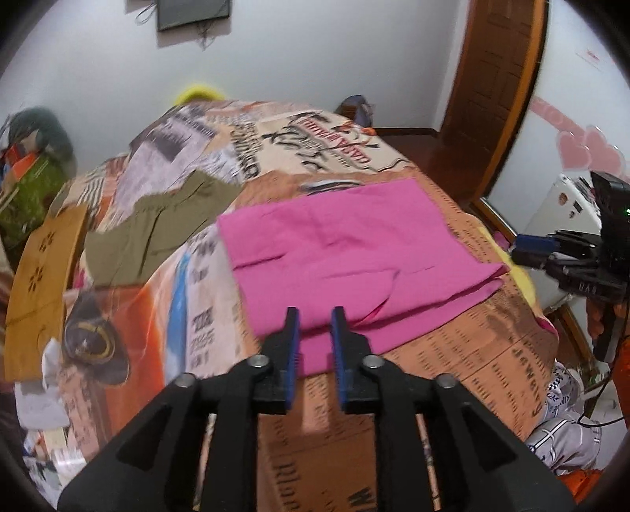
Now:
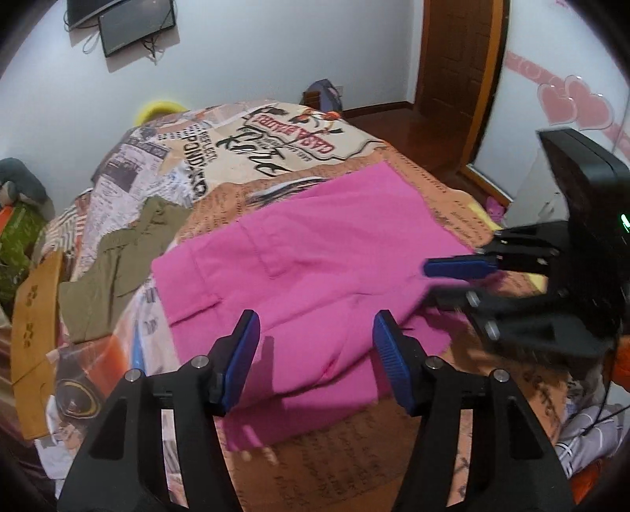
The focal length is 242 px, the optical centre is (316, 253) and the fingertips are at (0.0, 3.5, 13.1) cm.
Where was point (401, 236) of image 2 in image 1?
[423, 238]
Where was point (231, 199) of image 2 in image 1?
[282, 184]
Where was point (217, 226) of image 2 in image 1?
[271, 203]
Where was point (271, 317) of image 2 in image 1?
[326, 272]
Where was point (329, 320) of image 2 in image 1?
[374, 280]
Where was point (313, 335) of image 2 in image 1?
[362, 287]
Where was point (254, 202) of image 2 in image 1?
[303, 190]
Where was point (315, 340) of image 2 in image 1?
[362, 293]
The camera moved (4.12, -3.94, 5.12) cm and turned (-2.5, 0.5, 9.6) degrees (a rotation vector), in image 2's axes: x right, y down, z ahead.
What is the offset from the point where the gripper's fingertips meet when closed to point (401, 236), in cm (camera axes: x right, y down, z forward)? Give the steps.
Same point in image 1: (423, 238)
Lens distortion: too large to triangulate
Depth ~ 25.6 cm
Right of the camera ~ 9.4 cm
Down from the camera ~ -1.9 cm
Offset = (right, down, depth) - fingertips = (9.4, -1.9, 25.6) - (0.0, 3.5, 13.1) = (9.4, -5.4, 12.5) cm
Between the fingers? no
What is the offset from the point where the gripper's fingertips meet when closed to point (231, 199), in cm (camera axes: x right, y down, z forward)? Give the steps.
Same point in image 1: (282, 184)
Lens distortion: too large to triangulate
Depth ~ 30.1 cm
Right of the camera ~ -11.2 cm
Down from the camera ~ -7.1 cm
Offset = (right, down, depth) - fingertips = (-11.2, -7.1, 30.1) - (0.0, 3.5, 13.1) = (-11.2, -10.6, 17.0) cm
Between the fingers? no
